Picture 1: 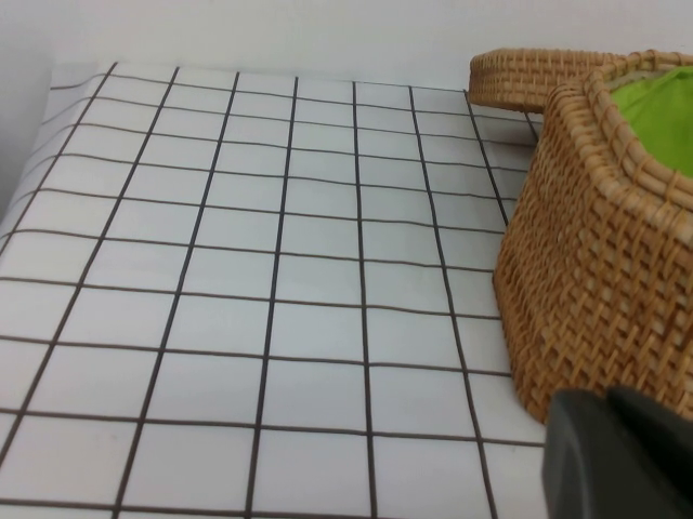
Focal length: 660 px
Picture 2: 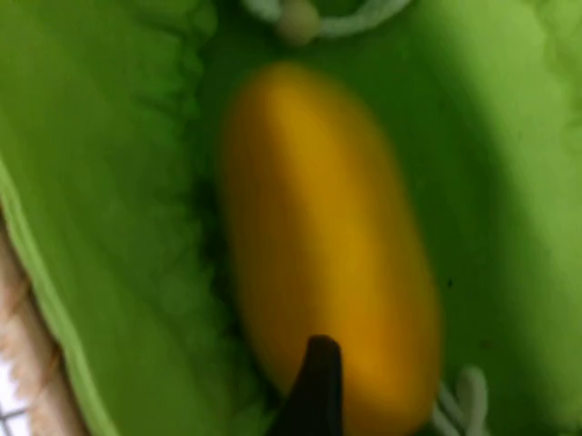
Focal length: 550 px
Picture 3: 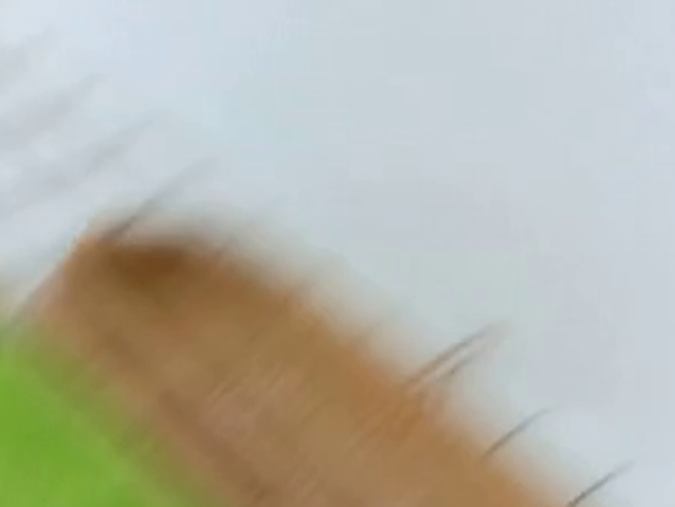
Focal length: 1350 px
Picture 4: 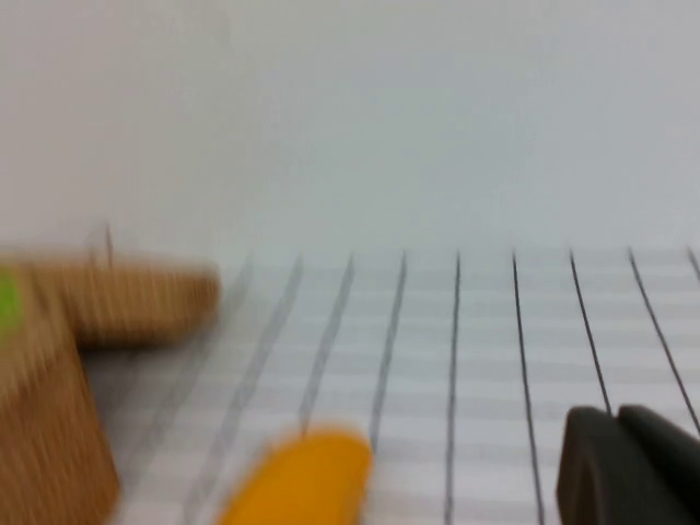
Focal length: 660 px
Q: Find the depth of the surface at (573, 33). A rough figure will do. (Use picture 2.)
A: About 16 cm.
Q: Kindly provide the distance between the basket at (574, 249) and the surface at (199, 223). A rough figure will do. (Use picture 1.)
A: About 26 cm.
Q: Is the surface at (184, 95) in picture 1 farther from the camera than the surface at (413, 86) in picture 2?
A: Yes.
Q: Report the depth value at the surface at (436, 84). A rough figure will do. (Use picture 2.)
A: About 17 cm.
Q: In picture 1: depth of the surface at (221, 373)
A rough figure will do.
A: About 36 cm.
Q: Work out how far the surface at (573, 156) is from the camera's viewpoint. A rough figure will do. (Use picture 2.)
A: About 17 cm.
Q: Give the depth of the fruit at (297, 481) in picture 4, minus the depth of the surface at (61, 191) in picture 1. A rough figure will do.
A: -14 cm.
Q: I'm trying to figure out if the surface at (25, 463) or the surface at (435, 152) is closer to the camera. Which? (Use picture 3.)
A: The surface at (25, 463).
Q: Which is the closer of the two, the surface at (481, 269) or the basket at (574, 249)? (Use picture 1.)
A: The basket at (574, 249).
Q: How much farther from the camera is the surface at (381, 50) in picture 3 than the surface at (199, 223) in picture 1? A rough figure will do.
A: 19 cm.
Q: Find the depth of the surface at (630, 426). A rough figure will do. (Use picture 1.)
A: About 10 cm.
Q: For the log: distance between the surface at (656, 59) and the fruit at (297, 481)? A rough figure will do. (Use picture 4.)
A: About 41 cm.
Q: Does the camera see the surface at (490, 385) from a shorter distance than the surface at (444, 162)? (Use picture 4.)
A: Yes.
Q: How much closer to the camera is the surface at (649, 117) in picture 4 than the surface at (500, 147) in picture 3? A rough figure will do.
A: 11 cm.
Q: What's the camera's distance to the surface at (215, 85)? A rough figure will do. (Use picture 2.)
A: About 18 cm.
